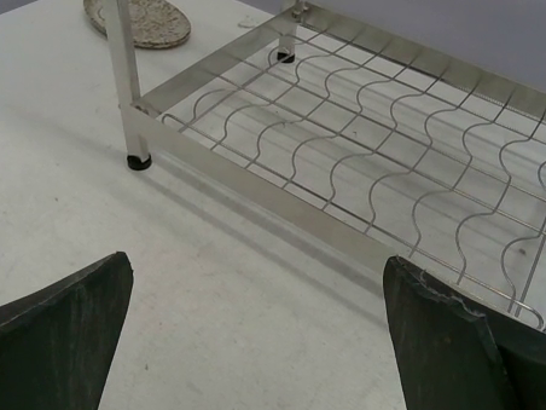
**Question:** More than 8 centimetres between the camera and point 407,374?
**Answer:** yes

**Question:** distance camera point 318,57
**Answer:** ~62.7 centimetres

**Question:** farther from camera: point 390,276 or point 286,92?
**Answer:** point 286,92

**Question:** How far is point 318,57 from point 528,258?
**Answer:** ~36.1 centimetres

**Question:** How far off is point 528,258 from whoever took this picture?
**Answer:** ~41.8 centimetres

**Question:** Depth-wise, point 46,130 or point 302,21: which comes first?
**Answer:** point 46,130

